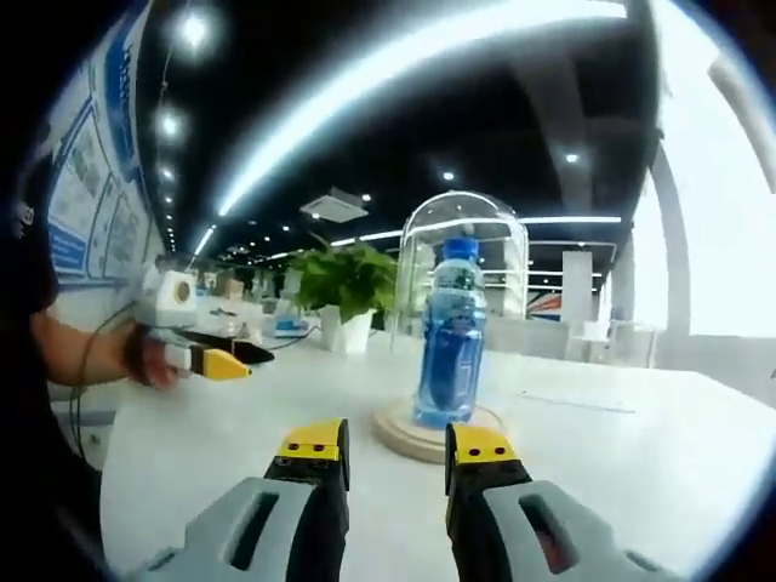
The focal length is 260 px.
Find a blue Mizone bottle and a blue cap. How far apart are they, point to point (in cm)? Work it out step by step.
Blue Mizone bottle: pixel (454, 318), depth ≈ 25.4 cm
Blue cap: pixel (462, 247), depth ≈ 27.3 cm
Gap across the image ≈ 7.7 cm
Depth gap = 27.3 - 25.4 = 1.9 cm
Total distance = √(gap across the image² + depth gap²) = √(7.7² + 1.9²) = 7.9 cm
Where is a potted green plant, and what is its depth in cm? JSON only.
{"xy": [348, 281], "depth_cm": 63.6}
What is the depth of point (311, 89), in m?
1.75
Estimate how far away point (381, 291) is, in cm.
62.8
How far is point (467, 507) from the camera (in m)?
0.05
